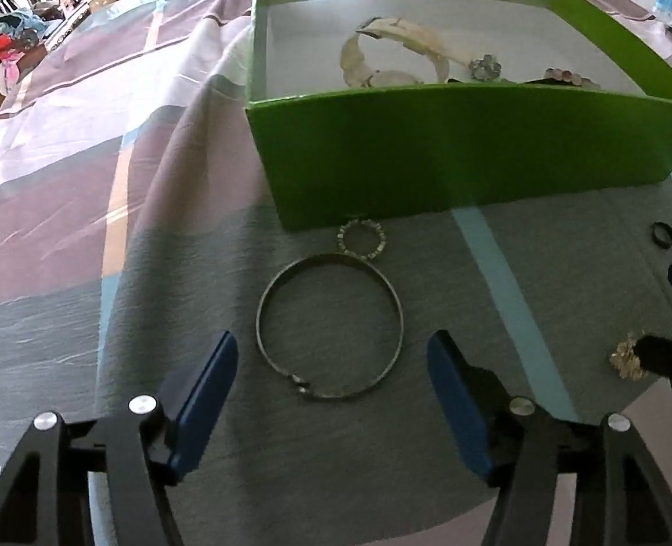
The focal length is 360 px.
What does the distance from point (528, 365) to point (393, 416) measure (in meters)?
0.061

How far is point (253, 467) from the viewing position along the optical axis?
0.386ft

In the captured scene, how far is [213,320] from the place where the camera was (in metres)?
0.145

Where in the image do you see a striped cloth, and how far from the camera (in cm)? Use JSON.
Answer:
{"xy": [69, 223], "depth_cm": 18.0}

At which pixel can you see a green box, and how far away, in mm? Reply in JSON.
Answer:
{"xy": [476, 147], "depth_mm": 131}

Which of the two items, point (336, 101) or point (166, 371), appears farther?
point (166, 371)

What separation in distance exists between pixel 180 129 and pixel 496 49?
0.268 m

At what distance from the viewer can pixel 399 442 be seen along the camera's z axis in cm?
12.2

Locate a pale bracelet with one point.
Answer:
(389, 44)

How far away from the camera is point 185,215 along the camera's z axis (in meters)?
0.169

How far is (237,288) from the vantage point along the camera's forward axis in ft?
0.498

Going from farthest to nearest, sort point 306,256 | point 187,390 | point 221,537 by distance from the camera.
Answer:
point 306,256 → point 221,537 → point 187,390

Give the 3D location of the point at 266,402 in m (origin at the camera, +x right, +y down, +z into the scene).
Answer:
(-0.027, 0.050, 0.130)

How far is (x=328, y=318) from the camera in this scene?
0.147 meters

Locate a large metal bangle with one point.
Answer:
(329, 325)

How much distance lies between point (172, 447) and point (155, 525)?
24 mm

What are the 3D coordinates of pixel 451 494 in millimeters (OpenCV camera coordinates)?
(43, 84, 111)

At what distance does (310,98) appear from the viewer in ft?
0.340

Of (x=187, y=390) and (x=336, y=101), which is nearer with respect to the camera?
(x=187, y=390)

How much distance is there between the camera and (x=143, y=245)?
14.9cm

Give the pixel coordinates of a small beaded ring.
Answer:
[362,238]

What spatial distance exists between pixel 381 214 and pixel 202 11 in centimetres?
37.7
